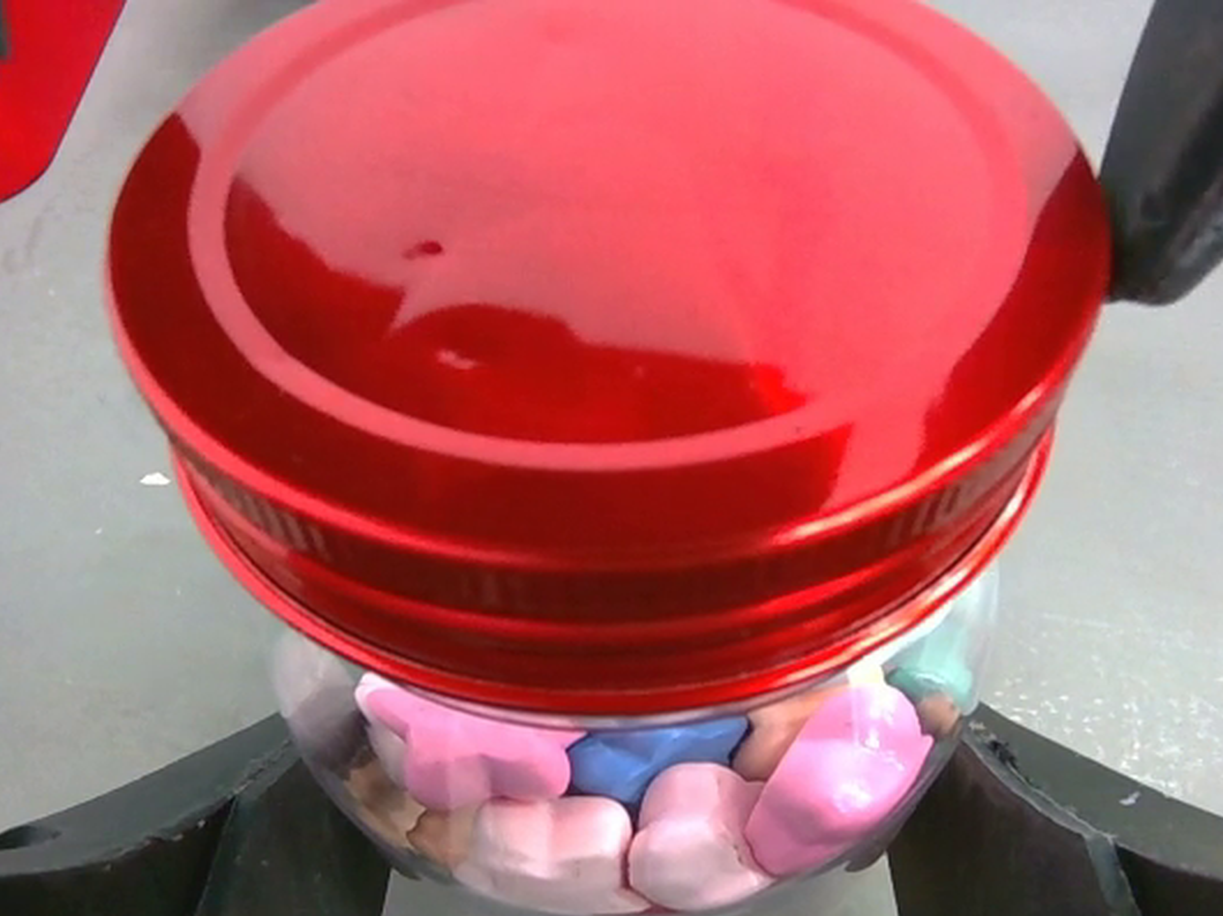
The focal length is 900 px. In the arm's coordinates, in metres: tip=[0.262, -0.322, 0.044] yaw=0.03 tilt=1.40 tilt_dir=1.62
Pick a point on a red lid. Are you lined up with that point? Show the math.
Red lid: at (603, 356)
Where the gripper would land if it went straight down: (638, 671)
Error right in the picture ≈ 0.007 m (as if seen from straight overhead; perspective puts the point's pixel left of the landing spot)
Error up in the picture ≈ -0.021 m (as if seen from straight overhead; perspective puts the point's pixel above the landing spot)
Picture right, in the arm's axes = (cos(yaw), sin(yaw)) = (cos(0.03), sin(0.03)) = (1.000, 0.030)
Picture up, in the arm's axes = (-sin(yaw), cos(yaw)) = (-0.030, 1.000)
Move = error right × picture right + error up × picture up = 0.007 × (1.000, 0.030) + (-0.021) × (-0.030, 1.000) = (0.008, -0.021) m
Target = tip + move = (0.262, -0.322) + (0.008, -0.021) = (0.270, -0.343) m
Length of the move = √(0.008² + (-0.021)²) = 0.022 m
Lined up (within 0.02 m)? 0.022 ≥ 0.02, so no
